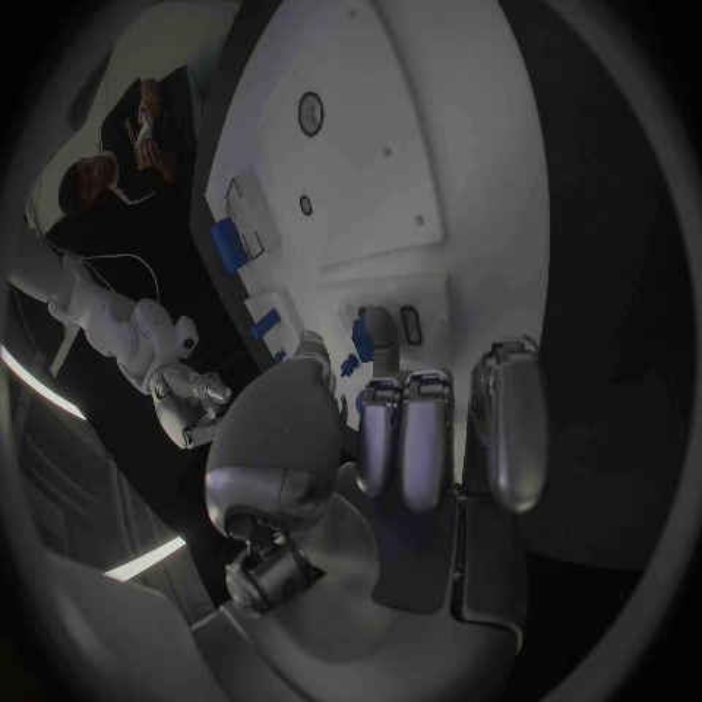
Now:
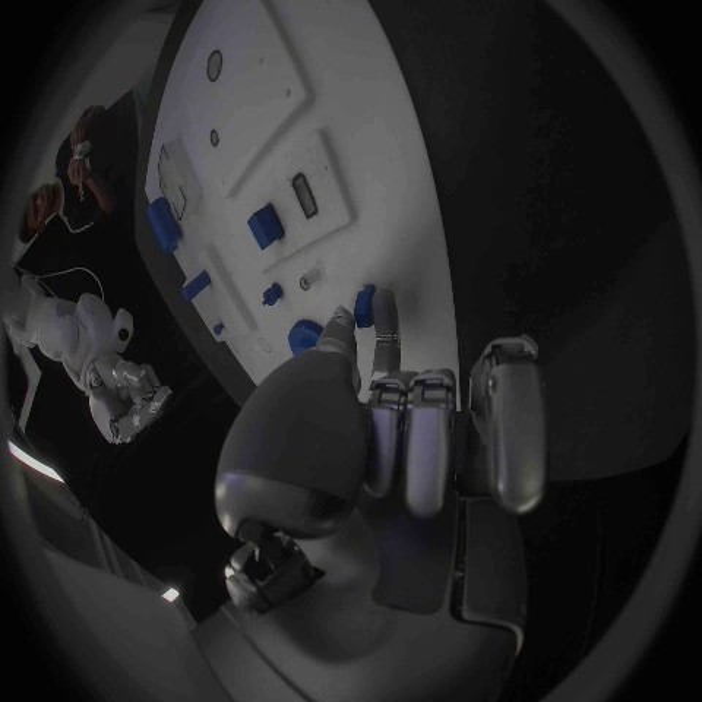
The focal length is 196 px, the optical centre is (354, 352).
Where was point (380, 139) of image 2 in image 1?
[502, 317]
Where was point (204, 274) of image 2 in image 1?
[273, 312]
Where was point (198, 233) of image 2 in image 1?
[269, 269]
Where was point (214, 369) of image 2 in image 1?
[260, 364]
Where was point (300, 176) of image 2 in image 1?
[413, 310]
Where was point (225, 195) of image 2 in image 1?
[315, 268]
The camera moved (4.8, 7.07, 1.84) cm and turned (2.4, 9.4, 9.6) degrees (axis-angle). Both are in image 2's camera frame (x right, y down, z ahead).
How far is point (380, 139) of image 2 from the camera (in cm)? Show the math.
Same point in image 1: (502, 317)
Lens distortion: too large to triangulate
Depth by eye ≈ 8.4 cm
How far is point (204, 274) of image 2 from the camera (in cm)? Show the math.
Same point in image 1: (273, 312)
Lens distortion: too large to triangulate
Depth by eye ≈ 20.0 cm
